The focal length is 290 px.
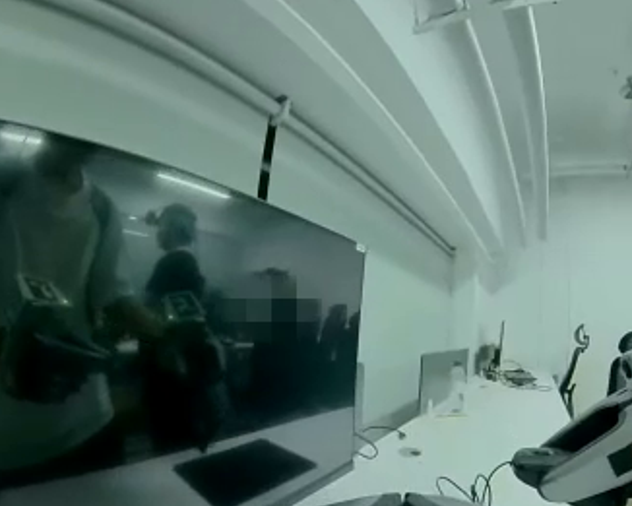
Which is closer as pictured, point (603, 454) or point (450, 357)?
point (603, 454)

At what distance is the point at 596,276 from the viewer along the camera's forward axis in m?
2.049

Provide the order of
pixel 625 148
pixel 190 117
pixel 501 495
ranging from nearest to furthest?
pixel 501 495
pixel 190 117
pixel 625 148

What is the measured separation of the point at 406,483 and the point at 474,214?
1.997m

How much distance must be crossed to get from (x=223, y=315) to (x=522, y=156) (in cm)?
337.3

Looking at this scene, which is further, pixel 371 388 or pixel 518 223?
pixel 518 223

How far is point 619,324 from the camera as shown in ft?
5.746

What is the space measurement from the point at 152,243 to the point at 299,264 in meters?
0.171

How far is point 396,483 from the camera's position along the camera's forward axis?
46.5 centimetres

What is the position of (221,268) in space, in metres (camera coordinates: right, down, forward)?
(-0.092, 0.013, 0.299)

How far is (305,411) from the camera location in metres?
0.343

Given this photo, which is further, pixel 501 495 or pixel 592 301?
pixel 592 301

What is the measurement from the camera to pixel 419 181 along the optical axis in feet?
4.587

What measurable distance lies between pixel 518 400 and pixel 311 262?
4.780 feet

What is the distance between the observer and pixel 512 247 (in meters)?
2.703

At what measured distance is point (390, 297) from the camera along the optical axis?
4.666ft

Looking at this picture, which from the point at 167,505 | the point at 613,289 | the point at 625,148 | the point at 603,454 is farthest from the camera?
the point at 625,148

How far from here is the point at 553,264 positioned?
7.766 ft

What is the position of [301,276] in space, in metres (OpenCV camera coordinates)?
(-0.018, 0.028, 0.374)

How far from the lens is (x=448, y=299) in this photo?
213.6 cm

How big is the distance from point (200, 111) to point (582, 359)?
321.6 centimetres

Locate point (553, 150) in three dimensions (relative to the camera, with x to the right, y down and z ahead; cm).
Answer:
(238.6, -129.5, 256.7)

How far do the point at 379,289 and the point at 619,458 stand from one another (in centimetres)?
126.1
